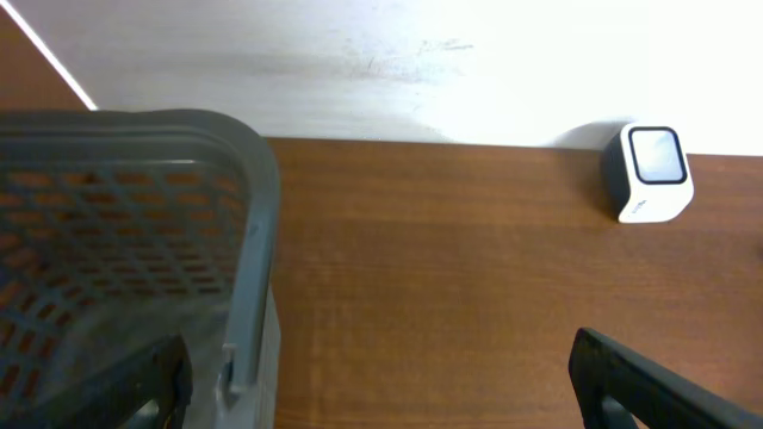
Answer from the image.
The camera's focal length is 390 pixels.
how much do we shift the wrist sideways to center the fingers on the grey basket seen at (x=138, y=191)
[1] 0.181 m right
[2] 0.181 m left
2

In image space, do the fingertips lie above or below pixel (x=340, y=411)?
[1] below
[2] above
2

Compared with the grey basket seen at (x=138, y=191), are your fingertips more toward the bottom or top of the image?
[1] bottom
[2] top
1

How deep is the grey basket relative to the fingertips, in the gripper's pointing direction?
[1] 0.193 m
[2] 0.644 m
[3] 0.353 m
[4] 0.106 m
1

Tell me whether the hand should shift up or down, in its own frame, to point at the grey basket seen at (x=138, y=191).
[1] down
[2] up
1

